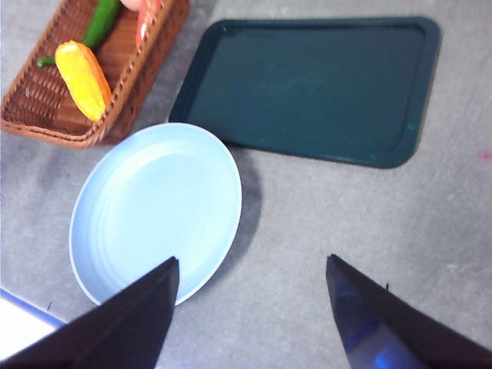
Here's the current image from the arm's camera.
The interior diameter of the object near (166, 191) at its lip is 184 mm.
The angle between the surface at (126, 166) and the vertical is 33 deg.
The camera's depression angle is 60 deg.
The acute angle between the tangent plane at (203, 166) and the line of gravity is 89 deg.
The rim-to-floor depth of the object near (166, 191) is 27 mm.
